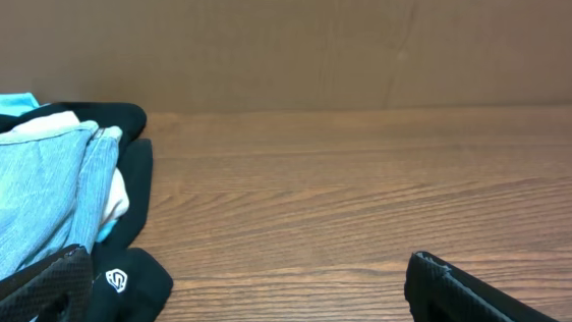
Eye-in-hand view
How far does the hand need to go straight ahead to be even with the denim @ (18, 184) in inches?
Looking down the gripper's axis, the fingertips are behind the denim @ (18, 184) by 9.1 inches.
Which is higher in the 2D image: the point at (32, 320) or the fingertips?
The fingertips are higher in the 2D image.
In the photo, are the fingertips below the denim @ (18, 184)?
Yes.
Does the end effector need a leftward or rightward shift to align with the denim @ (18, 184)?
To line up with the denim @ (18, 184), the gripper must shift left.
